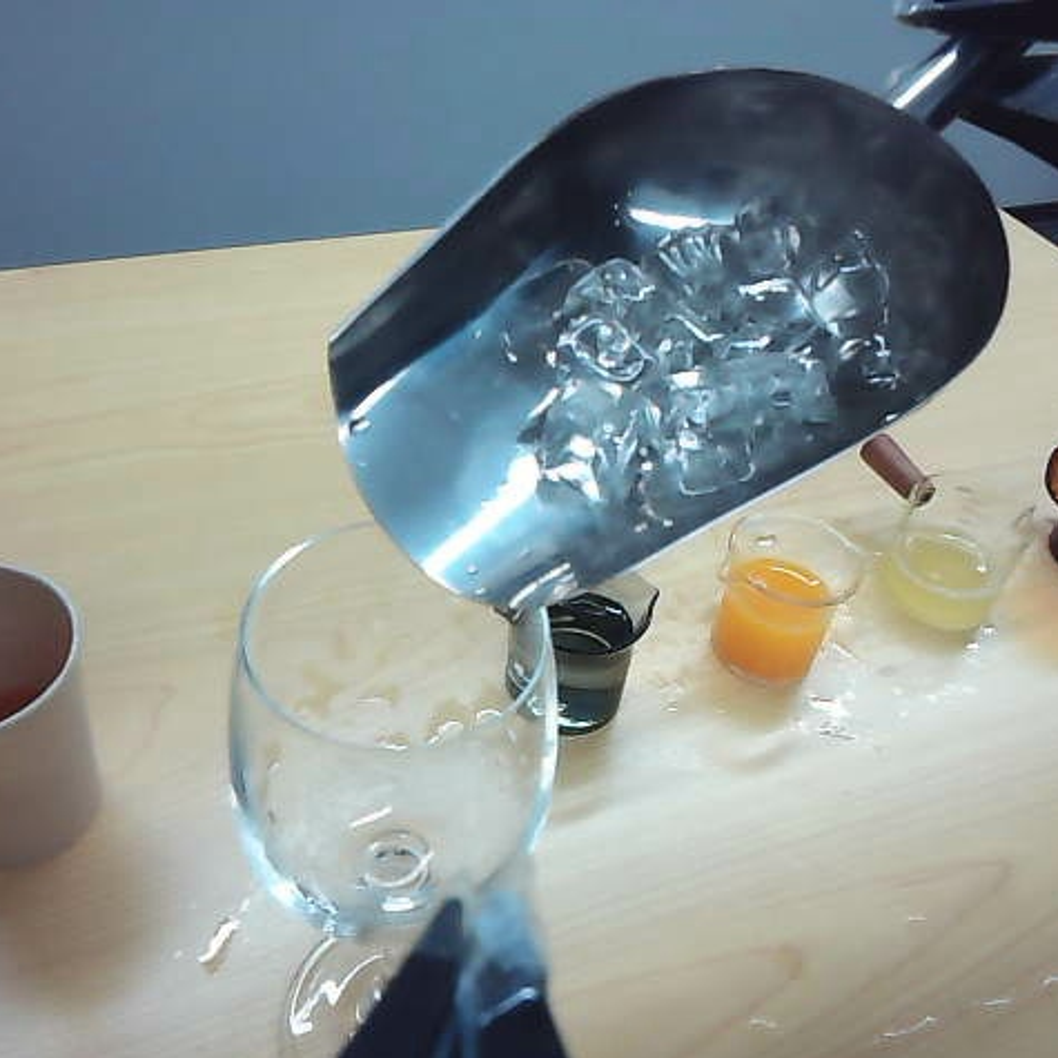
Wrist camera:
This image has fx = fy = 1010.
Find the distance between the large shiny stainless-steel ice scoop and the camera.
About 23 cm.
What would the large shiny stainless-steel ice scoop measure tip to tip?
Roughly 16 cm at its longest.
